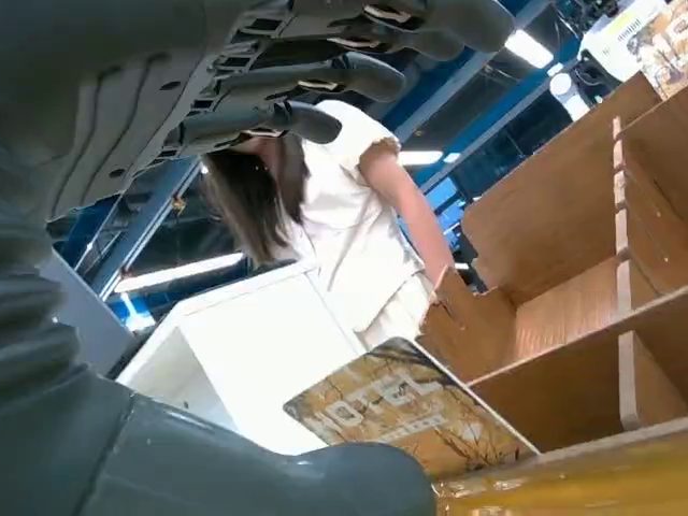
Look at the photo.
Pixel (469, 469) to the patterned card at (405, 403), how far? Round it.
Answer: about 0.02 meters
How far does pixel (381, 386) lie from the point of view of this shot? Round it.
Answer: about 0.09 meters
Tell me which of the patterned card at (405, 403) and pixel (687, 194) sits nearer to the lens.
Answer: the patterned card at (405, 403)
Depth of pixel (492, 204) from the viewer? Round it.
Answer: about 0.21 meters
